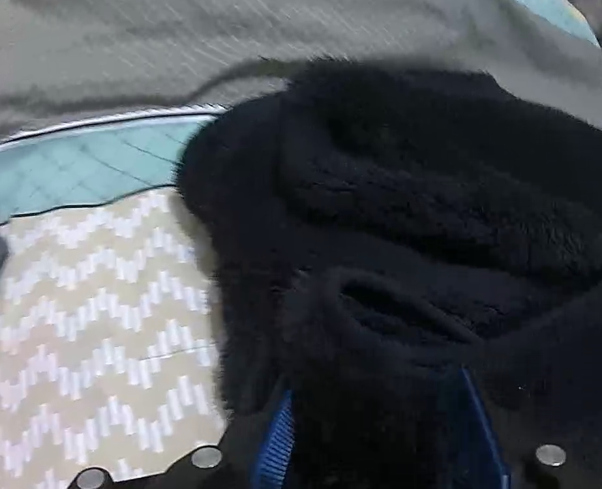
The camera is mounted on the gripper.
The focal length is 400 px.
> How far off is pixel (149, 396) from whoever took this picture?
approx. 200 mm
> Give the pixel coordinates of the beige zigzag quilt. If something is missing from the image, reply "skip".
(68, 359)
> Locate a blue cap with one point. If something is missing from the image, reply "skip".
skip
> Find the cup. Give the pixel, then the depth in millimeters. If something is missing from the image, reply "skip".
skip
